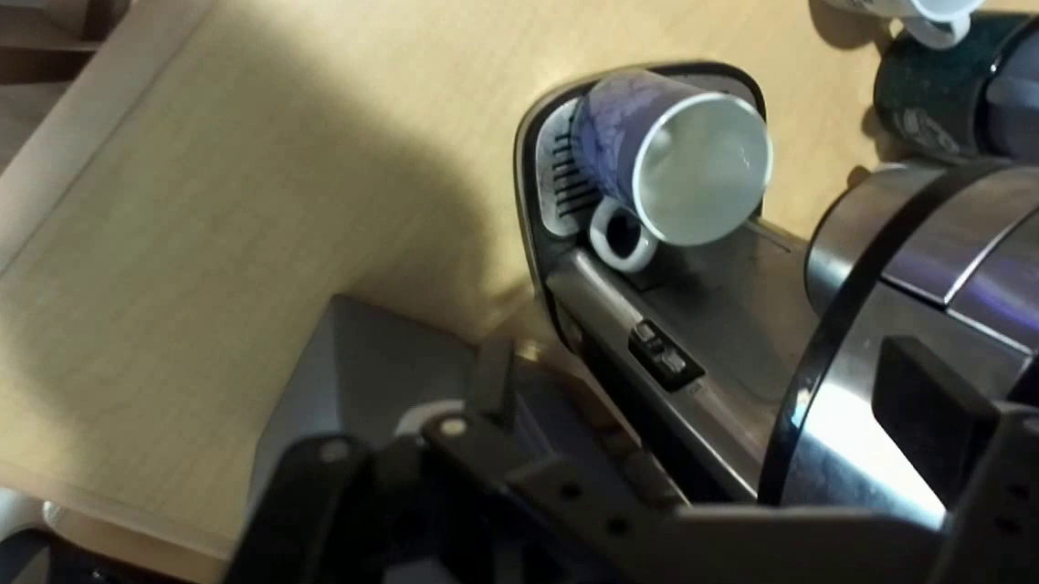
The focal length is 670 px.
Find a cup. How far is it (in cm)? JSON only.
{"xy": [669, 139], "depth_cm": 33.2}
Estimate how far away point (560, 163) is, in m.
0.405
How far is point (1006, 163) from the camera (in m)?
0.202
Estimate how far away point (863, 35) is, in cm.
46.5
